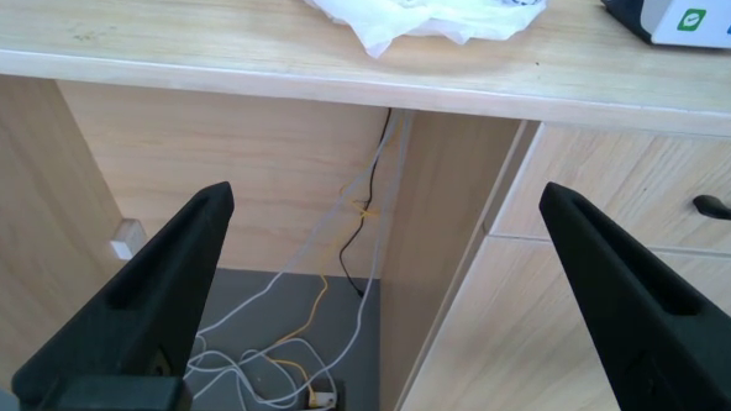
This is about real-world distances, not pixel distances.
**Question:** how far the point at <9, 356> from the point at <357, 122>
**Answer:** About 82.3 centimeters

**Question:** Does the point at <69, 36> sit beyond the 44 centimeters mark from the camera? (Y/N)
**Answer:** N

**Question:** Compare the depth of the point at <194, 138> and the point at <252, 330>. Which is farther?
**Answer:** The point at <252, 330>

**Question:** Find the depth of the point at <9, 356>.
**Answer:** About 78.5 centimeters

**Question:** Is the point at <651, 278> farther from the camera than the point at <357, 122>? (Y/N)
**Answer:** N

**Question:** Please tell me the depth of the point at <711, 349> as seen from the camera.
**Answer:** About 7.6 centimeters

